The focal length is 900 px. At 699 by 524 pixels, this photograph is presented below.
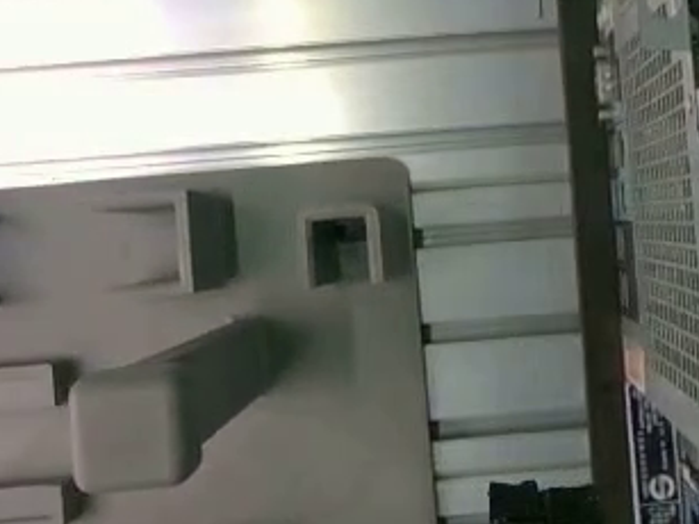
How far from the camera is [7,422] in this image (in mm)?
389

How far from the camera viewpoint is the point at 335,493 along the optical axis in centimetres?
37.6

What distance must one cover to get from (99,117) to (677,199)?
0.814 feet

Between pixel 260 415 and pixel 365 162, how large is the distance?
11.0 centimetres

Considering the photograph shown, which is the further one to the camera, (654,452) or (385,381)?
(385,381)

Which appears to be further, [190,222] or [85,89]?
[85,89]

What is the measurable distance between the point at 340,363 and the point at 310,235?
0.214 ft

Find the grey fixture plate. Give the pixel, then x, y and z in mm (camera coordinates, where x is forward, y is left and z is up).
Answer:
(151, 308), at (381, 78, -18)

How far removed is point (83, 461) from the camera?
9.56 inches

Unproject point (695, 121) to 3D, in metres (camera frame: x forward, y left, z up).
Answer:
(0.209, -0.084, 0.034)

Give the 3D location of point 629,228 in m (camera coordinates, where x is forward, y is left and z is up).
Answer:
(0.313, -0.100, 0.012)

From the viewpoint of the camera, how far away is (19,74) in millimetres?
392

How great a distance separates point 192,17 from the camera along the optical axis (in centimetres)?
38.1

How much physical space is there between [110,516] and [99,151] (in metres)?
0.147

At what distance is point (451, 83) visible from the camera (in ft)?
1.206

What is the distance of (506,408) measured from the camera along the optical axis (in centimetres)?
37.2

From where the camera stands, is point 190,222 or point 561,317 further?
point 561,317

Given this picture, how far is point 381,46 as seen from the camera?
372mm
